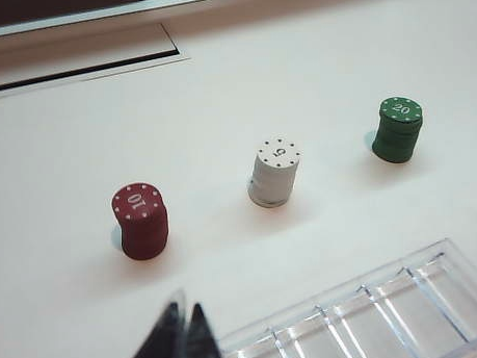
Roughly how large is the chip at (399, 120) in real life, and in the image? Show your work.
Real size ≈ 6.4 cm
Opposite edges: (390, 161), (405, 98)
Apparent size = √((405 - 390)² + (161 - 98)²) = 65 px
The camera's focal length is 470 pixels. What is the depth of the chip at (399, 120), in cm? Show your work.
Depth = focal length × real size / apparent size = 470 × 6.4 / 65 = 46.3 cm
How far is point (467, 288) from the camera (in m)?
0.370
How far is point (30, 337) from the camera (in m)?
0.340
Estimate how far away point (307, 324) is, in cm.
34.8
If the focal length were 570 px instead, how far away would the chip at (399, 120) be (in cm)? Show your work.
Depth = focal length × real size / apparent size = 570 × 6.4 / 65 = 56.1 cm
